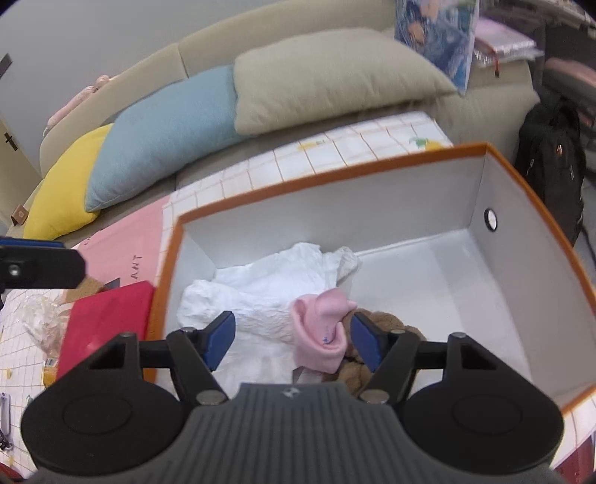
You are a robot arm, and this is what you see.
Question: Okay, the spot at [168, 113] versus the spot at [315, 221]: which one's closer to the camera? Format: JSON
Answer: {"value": "spot at [315, 221]"}

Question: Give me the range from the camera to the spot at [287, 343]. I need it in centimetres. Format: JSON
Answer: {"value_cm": 23.8}

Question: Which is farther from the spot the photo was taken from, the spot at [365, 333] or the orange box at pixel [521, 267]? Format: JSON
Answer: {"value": "orange box at pixel [521, 267]"}

